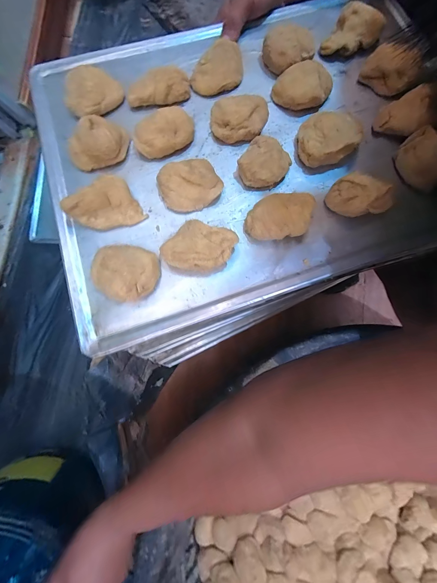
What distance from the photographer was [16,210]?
666 mm

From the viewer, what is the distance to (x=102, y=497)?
0.590 meters

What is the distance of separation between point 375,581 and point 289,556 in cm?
16.6

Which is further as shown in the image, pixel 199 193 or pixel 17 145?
pixel 17 145

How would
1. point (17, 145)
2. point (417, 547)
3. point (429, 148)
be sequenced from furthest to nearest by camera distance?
point (17, 145) → point (417, 547) → point (429, 148)

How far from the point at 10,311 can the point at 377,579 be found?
0.935m

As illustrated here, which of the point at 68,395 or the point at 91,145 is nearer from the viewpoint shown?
the point at 91,145

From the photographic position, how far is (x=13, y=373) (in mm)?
683

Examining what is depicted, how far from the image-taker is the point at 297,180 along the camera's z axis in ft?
0.828

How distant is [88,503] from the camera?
1.842 ft

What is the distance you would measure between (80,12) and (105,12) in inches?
2.69

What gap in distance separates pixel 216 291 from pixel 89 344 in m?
0.116

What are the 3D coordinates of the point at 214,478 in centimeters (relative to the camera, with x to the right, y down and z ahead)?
(-0.2, 15.6, 26.0)

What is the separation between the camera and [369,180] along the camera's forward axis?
0.223 metres

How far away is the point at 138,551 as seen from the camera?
0.408m

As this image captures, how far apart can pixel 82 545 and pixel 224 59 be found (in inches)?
21.79

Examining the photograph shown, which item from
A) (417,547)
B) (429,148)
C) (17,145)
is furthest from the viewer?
(17,145)

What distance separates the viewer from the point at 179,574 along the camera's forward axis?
0.495m

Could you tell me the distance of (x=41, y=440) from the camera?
2.158 ft

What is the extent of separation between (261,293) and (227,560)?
1.788 feet

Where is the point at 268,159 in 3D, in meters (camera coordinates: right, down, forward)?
(0.049, -0.128, 0.229)

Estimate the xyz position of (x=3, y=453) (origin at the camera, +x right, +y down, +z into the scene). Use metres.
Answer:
(-0.466, 0.336, 0.652)

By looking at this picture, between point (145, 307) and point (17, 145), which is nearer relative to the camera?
point (145, 307)
